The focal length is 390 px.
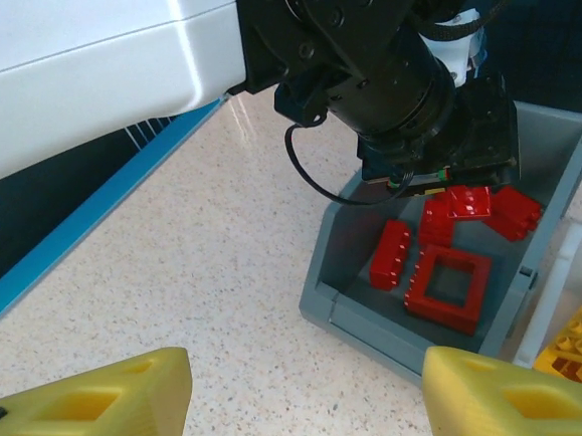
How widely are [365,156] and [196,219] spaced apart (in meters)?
0.291

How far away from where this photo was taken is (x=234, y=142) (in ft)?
1.943

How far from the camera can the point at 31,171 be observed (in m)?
0.524

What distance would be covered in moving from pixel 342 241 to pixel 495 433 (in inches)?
11.05

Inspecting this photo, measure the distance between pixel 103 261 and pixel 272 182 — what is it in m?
0.236

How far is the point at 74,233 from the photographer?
21.69 inches

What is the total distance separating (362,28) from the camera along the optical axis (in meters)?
0.130

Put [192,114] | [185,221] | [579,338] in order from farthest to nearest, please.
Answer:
[192,114]
[185,221]
[579,338]

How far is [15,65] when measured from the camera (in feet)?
0.281

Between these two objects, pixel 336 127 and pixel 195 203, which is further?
pixel 336 127

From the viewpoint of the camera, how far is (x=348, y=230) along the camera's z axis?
34.2 cm

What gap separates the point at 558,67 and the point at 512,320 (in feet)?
1.084

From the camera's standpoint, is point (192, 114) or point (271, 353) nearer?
point (271, 353)

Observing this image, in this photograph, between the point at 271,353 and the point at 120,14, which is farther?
the point at 271,353

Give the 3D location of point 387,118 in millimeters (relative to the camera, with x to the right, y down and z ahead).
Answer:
(47, -49, 191)

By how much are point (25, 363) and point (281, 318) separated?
28.4 centimetres

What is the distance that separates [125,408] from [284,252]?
37.9cm

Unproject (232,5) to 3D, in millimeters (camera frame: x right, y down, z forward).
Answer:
(-15, -56, 104)

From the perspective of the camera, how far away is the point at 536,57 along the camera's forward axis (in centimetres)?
42.9

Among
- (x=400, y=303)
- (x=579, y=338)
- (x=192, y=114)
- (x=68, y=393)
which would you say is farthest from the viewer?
(x=192, y=114)

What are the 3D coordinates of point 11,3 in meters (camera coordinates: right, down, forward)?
(-0.056, -0.043, 0.080)

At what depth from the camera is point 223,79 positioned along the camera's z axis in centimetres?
11.4

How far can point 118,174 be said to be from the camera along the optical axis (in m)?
0.617
